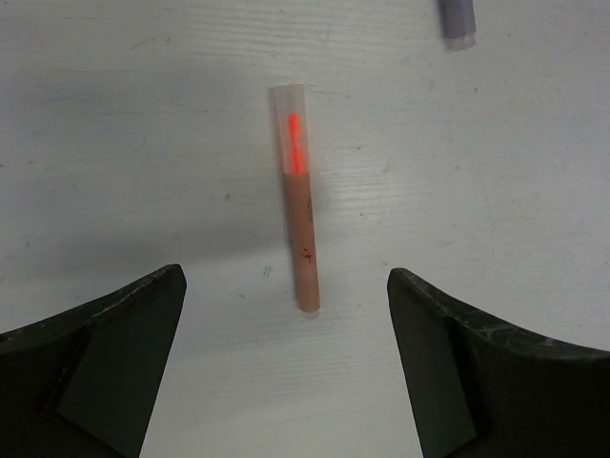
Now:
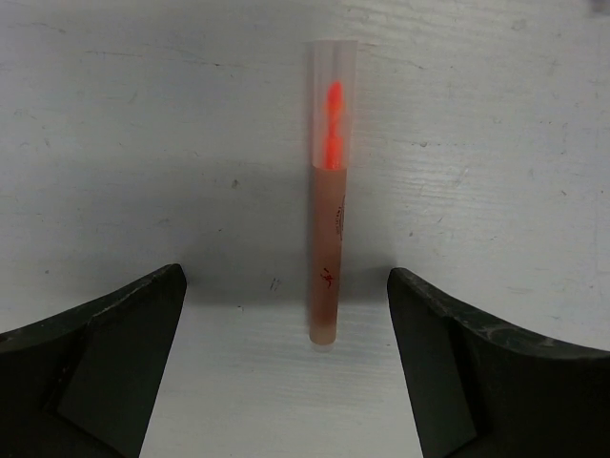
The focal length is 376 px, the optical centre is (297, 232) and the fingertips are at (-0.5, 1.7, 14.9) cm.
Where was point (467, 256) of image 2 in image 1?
[403, 224]
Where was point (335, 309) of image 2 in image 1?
[317, 281]
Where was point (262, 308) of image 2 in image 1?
[259, 293]
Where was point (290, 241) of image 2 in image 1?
[273, 234]
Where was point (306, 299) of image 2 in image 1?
[293, 279]
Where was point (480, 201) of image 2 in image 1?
[405, 182]
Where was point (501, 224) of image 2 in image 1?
[422, 196]
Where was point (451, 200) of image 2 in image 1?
[384, 185]
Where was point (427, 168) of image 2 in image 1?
[363, 164]
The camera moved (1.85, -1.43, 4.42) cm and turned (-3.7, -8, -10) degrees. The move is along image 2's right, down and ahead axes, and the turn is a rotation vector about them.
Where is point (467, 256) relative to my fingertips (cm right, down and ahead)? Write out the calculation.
In image 1: (403, 224)
Lens distortion: small
Without the rotation = (403, 224) rotated by (3.7, 8, 10) degrees = (464, 223)
Disparity in y = 223 - 256 = -33 px
Pixels from centre = 223 - 232 = -9 px
Depth = (focal length × move down - pixels from centre × move ahead) / disparity = (376 × (-1.43) - (-9) × 4.42) / (-33) = (-537.68 - (-39.78)) / (-33) = -497.9 / (-33) = 15.1 cm
Right of the camera = (x - centre x) × depth / focal length = (467 - 297) × 15.1 / 376 = 6.8 cm
Down from the camera = (y - centre y) × depth / focal length = (256 - 232) × 15.1 / 376 = 1.0 cm
Offset = (right, down, depth) - fingertips = (6.8, 1.0, 15.1) - (-0.5, 1.7, 14.9) = (7.3, -0.7, 0.2) cm
Between the fingers? no
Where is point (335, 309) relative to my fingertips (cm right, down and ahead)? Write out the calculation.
In image 1: (317, 281)
Lens distortion: small
Without the rotation = (317, 281) rotated by (3.7, 8, 10) degrees = (363, 264)
Disparity in y = 264 - 309 = -45 px
Pixels from centre = 264 - 232 = 32 px
Depth = (focal length × move down - pixels from centre × move ahead) / disparity = (376 × (-1.43) - 32 × 4.42) / (-45) = (-537.68 - 141.44) / (-45) = -679.12 / (-45) = 15.1 cm
Right of the camera = (x - centre x) × depth / focal length = (335 - 297) × 15.1 / 376 = 1.5 cm
Down from the camera = (y - centre y) × depth / focal length = (309 - 232) × 15.1 / 376 = 3.1 cm
Offset = (right, down, depth) - fingertips = (1.5, 3.1, 15.1) - (-0.5, 1.7, 14.9) = (2.0, 1.4, 0.2) cm
Between the fingers? maybe
